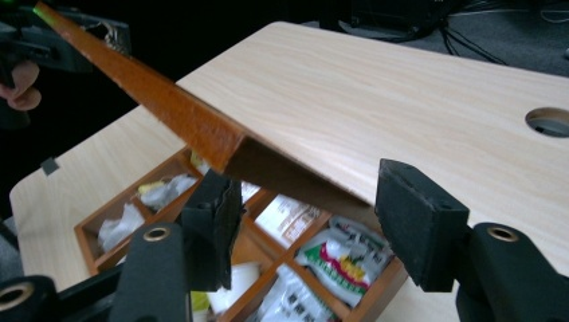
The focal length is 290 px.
depth of the spot at pixel (38,269) (millimetres): 336
range delta the spot at pixel (114,157) minus the spot at pixel (469,306) (millimetres): 384
distance camera to the spot at pixel (270,283) (millimetres): 212
distance from camera to the spot at pixel (219,212) (millimetres): 72
the spot at pixel (243,101) or the spot at pixel (125,239) farther away: spot at pixel (243,101)
the spot at pixel (114,157) ↔ the spot at pixel (469,306) distance (millimetres): 491
